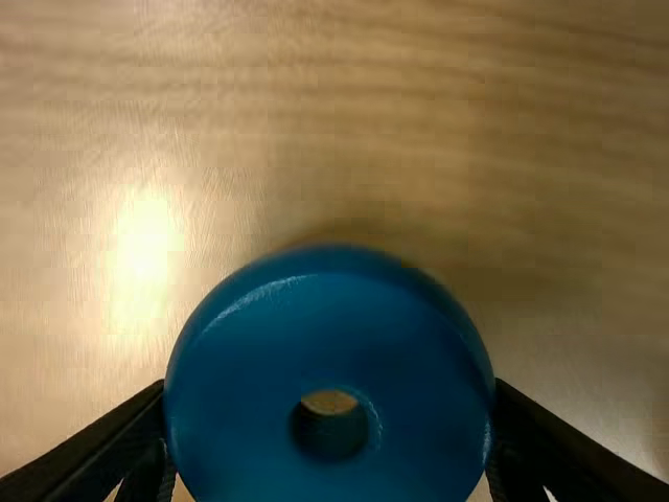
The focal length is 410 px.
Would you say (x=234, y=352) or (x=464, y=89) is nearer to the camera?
(x=234, y=352)

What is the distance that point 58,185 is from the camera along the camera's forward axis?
0.101 metres

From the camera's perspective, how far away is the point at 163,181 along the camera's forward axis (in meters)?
0.101

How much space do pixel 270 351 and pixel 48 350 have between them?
3.10 inches

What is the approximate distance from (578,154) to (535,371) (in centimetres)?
6.0

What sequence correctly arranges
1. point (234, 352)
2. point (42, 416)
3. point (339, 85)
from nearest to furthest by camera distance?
point (234, 352) < point (339, 85) < point (42, 416)

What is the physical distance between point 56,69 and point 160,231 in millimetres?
44

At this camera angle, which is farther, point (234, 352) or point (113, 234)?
point (113, 234)

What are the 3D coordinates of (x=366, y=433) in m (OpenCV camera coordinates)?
(0.008, 0.035, 0.079)

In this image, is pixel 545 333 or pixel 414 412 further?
pixel 545 333

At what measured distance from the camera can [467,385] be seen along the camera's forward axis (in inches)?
2.91

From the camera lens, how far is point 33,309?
4.29 inches

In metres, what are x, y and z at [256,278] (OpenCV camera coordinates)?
(-0.013, 0.005, 0.073)

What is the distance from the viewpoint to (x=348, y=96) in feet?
0.314

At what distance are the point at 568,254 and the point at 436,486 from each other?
0.067 metres

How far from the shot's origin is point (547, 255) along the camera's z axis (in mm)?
106

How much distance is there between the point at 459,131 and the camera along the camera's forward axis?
98 mm

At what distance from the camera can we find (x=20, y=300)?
0.108m

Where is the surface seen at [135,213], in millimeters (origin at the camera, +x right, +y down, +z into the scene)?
(-49, -10, 103)

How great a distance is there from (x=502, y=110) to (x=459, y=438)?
0.243ft

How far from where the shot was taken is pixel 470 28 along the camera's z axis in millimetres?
92

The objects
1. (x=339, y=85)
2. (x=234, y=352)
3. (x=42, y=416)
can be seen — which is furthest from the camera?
(x=42, y=416)
